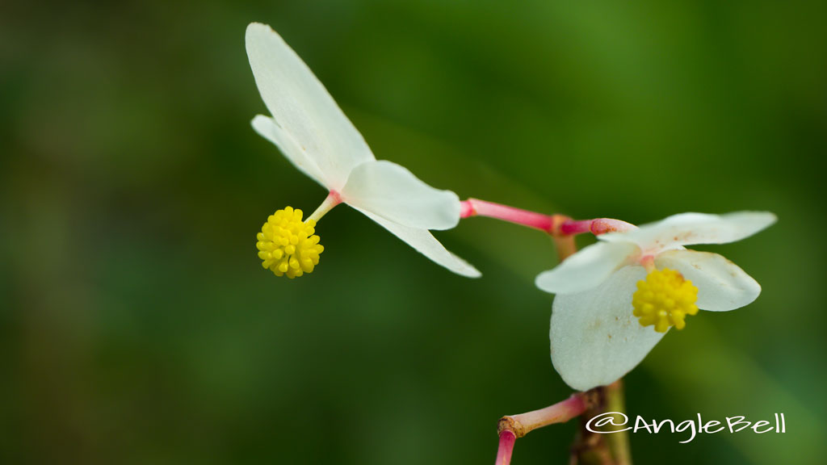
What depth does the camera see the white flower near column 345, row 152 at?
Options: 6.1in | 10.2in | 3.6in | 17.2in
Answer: 3.6in
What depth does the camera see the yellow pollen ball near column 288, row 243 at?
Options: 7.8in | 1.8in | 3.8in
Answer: 3.8in
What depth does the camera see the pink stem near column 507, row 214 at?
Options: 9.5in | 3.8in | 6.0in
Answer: 3.8in
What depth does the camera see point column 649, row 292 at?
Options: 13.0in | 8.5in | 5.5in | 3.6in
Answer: 3.6in
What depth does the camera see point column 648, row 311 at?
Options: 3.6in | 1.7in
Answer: 3.6in
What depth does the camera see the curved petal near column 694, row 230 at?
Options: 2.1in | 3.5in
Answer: 3.5in
